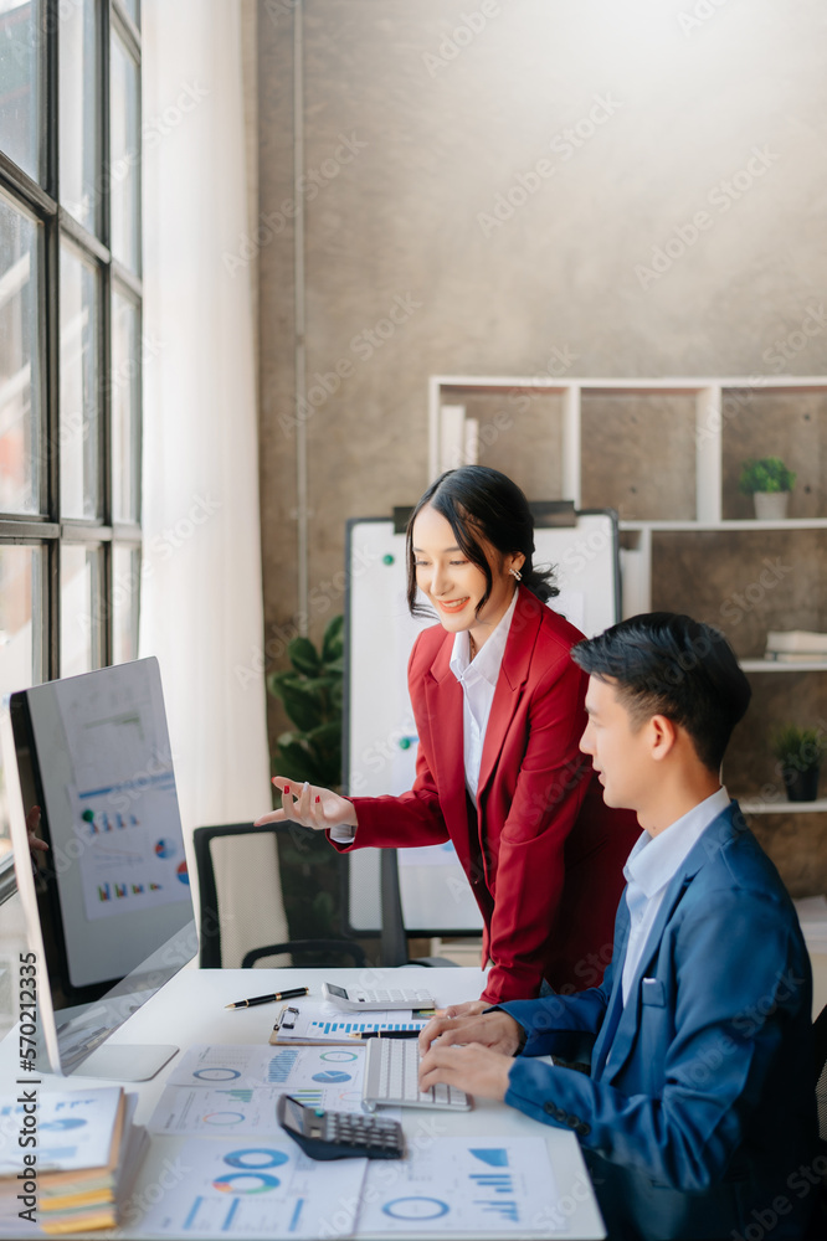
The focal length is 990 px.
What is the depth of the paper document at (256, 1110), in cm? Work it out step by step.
Edge pixels: (154, 1110), (362, 1110)
True size parallel to the image plane ≈ 25.3 cm
Apparent size = 362 - 154 = 208 px
Distance = focal length * true size / apparent size = 990 * 25.3 / 208 = 120.4 cm
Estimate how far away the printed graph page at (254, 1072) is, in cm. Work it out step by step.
Edge pixels: (168, 1077), (363, 1079)
True size parallel to the image plane ≈ 25.6 cm
Apparent size = sqrt((363 - 168)^2 + (1079 - 1077)^2) = 195 px
Distance = focal length * true size / apparent size = 990 * 25.6 / 195 = 130.0 cm
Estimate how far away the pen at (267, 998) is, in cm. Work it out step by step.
Edge pixels: (227, 1007), (308, 989)
True size parallel to the image plane ≈ 13.0 cm
Apparent size = sqrt((308 - 227)^2 + (1007 - 989)^2) = 83 px
Distance = focal length * true size / apparent size = 990 * 13.0 / 83 = 155.1 cm
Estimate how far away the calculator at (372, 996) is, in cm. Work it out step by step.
Edge pixels: (322, 995), (435, 1003)
True size parallel to the image plane ≈ 17.3 cm
Apparent size = sqrt((435 - 322)^2 + (1003 - 995)^2) = 113 px
Distance = focal length * true size / apparent size = 990 * 17.3 / 113 = 151.6 cm
